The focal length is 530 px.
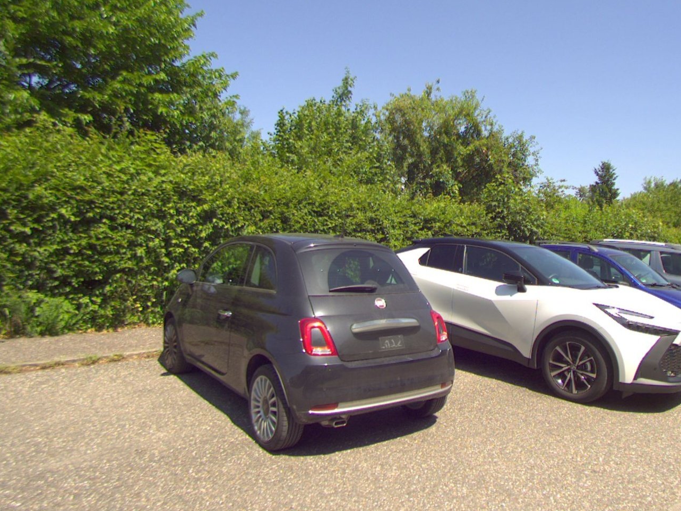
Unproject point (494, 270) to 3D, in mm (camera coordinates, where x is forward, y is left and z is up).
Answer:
(6917, -2079, -188)

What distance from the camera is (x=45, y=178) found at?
7280 millimetres

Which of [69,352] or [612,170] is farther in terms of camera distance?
[612,170]

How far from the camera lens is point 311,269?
3.96 m

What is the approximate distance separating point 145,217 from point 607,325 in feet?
20.3

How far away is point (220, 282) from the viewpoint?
17.5 ft

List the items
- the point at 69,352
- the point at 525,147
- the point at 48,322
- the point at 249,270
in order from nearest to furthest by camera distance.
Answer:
the point at 249,270
the point at 69,352
the point at 48,322
the point at 525,147

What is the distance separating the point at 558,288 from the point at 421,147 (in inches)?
479

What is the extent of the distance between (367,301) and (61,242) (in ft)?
16.5

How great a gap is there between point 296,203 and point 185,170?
1.87 meters

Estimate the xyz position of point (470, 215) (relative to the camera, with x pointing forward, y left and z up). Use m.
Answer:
(12.24, -3.09, 0.91)

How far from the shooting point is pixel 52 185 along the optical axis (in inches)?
284

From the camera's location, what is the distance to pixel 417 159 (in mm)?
17389

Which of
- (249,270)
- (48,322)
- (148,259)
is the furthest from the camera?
(148,259)

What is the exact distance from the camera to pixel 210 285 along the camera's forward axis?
5.23 metres

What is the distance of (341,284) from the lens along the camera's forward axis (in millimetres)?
3891

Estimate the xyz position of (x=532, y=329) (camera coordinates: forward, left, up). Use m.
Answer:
(5.47, -2.05, -0.76)

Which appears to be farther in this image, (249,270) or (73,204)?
(73,204)

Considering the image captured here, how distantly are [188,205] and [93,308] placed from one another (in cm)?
191

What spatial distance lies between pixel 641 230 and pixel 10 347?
1710 cm

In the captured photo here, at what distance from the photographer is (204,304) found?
488 cm

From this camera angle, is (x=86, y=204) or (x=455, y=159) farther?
(x=455, y=159)

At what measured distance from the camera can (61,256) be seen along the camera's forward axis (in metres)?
7.20
